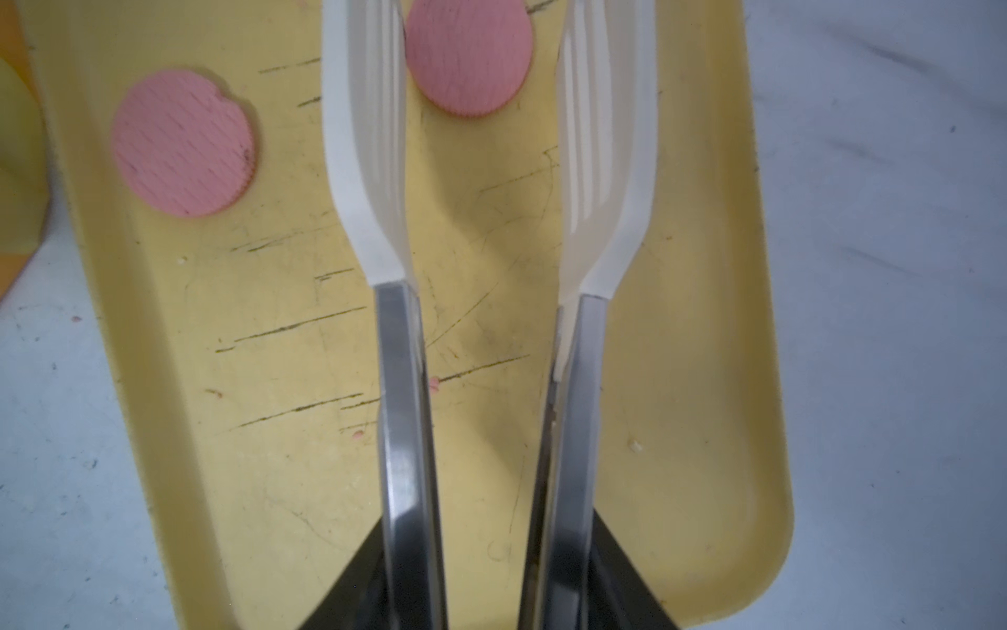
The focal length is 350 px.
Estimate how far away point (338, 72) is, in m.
0.060
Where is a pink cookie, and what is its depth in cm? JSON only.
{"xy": [183, 145], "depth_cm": 11.2}
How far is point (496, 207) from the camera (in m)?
0.123
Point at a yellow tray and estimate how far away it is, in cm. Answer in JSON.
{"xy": [232, 298], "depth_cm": 11.9}
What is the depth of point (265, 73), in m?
0.114
